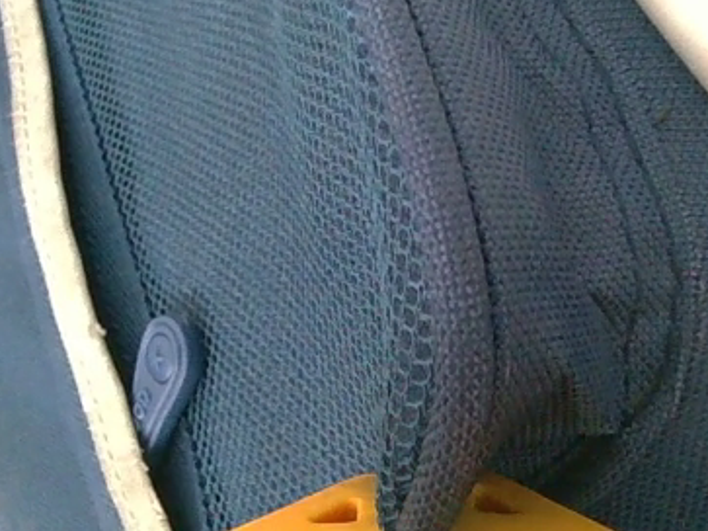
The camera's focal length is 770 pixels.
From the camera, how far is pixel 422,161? Around 8.4cm.
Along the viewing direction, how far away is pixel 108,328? Around 14.1cm.
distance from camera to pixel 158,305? Around 13.2cm.
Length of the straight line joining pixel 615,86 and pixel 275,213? Around 6.0cm.
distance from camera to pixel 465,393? Around 7.7cm.
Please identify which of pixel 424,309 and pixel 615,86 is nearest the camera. Pixel 424,309.
